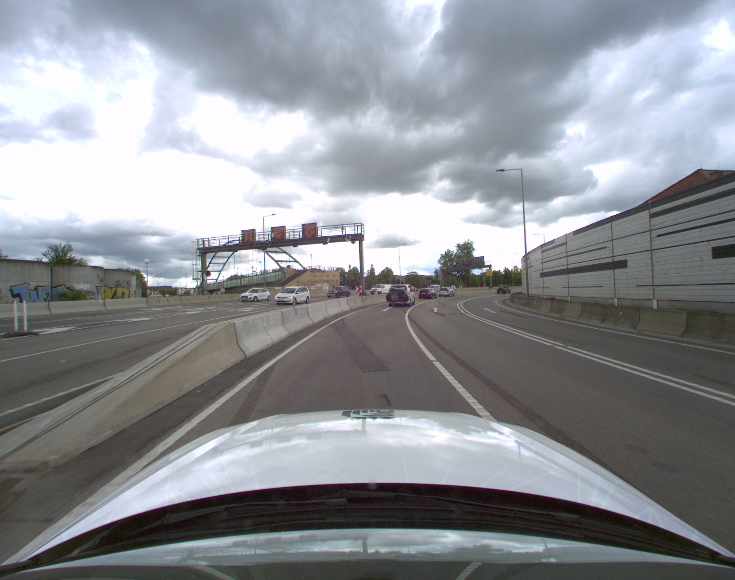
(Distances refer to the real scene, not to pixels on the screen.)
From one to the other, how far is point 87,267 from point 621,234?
38005 millimetres

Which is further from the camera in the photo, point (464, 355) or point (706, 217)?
point (706, 217)

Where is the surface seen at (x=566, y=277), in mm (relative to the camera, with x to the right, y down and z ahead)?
(13037, -819, 21254)

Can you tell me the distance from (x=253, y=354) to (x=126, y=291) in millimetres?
33207

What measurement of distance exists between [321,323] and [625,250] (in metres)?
14.5

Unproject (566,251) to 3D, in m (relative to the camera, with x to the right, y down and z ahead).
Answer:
(12.97, -2.48, 21.18)

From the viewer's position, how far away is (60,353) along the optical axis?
323 inches

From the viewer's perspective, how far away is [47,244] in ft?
88.4

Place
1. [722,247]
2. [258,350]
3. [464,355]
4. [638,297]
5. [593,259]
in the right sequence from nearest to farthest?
[464,355], [258,350], [722,247], [638,297], [593,259]

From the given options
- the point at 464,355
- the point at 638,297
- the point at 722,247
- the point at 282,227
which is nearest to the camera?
the point at 464,355

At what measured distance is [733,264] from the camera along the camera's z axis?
1024 centimetres

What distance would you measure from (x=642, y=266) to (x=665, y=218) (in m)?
2.25

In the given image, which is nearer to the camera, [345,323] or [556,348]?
[556,348]

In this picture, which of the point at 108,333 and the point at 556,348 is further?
the point at 108,333

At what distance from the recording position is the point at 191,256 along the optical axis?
3441cm

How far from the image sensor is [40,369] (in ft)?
21.6

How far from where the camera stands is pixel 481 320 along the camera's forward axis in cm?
1585

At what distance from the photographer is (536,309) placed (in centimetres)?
2283

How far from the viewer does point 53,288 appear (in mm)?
25532

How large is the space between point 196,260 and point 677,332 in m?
37.8

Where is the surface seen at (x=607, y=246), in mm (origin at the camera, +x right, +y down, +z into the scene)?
(12142, -2182, 16464)

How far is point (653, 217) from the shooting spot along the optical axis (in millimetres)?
13251

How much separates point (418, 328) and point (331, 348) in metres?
4.97
